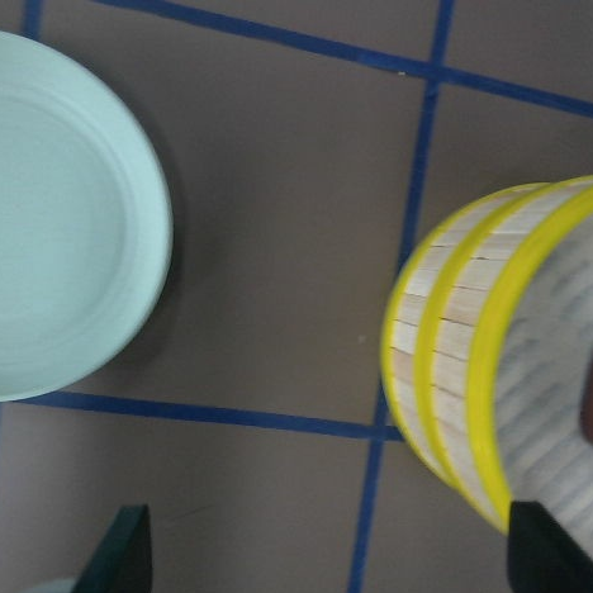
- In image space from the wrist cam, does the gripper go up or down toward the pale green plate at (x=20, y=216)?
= up
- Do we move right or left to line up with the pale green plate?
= left
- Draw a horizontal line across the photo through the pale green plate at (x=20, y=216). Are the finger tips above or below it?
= below
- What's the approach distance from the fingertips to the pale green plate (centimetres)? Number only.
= 19.3
